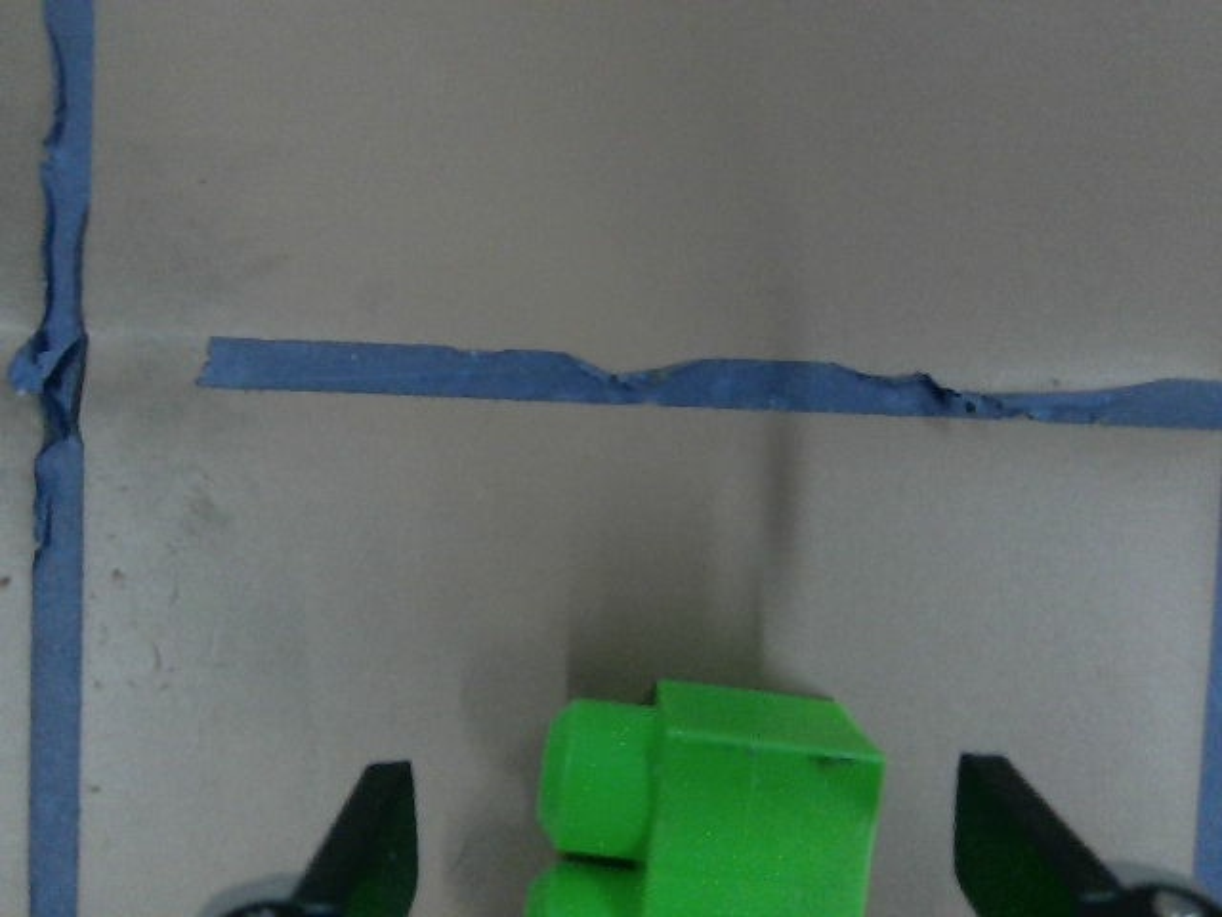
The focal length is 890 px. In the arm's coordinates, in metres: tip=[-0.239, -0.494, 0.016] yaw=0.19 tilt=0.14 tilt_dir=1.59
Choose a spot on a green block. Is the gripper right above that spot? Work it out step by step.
Green block: pixel (747, 784)
Going straight down, the gripper lands at: (680, 778)
Offset right in the image ≈ 0.011 m
Offset up in the image ≈ 0.003 m
Image right, in the arm's axes = (cos(yaw), sin(yaw)) = (cos(0.19), sin(0.19)) = (0.982, 0.189)
Image up, in the arm's axes = (-sin(yaw), cos(yaw)) = (-0.189, 0.982)
Move = offset right × image right + offset up × image up = 0.011 × (0.982, 0.189) + 0.003 × (-0.189, 0.982) = (0.010, 0.005) m
New position = tip + move = (-0.239, -0.494) + (0.010, 0.005) = (-0.229, -0.489) m
Length of the move = √(0.010² + 0.005²) = 0.011 m
Lined up (within 0.02 m)? 0.011 < 0.02, so yes
